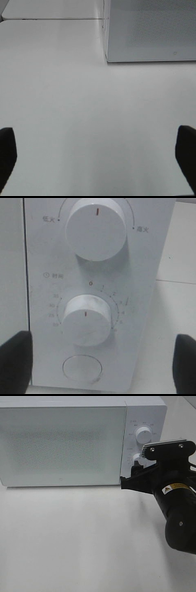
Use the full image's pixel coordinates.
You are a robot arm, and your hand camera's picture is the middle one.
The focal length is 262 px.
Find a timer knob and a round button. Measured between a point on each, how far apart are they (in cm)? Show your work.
Timer knob: at (87, 318), depth ≈ 19.1 cm
Round button: at (82, 367), depth ≈ 24.1 cm
Offset across the image ≈ 5.2 cm
Depth offset = 24.1 - 19.1 = 5.0 cm
Straight-line distance = sqrt(offset across the image^2 + depth offset^2) = sqrt(5.2^2 + 5.0^2) = 7.2 cm
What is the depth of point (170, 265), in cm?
53.0
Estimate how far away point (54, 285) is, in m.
0.20
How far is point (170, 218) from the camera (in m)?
0.17
